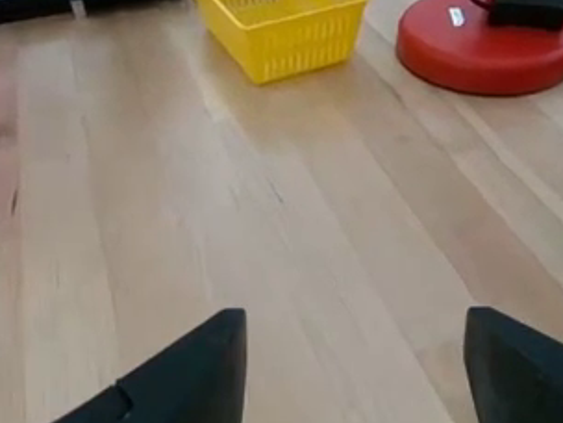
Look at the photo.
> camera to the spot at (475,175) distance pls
39.2 cm.
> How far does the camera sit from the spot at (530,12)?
47.2 cm.
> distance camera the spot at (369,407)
27.4 cm.
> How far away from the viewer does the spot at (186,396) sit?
7.1 cm.
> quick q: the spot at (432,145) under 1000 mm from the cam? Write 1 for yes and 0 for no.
1
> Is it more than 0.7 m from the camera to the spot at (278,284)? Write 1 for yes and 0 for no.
0
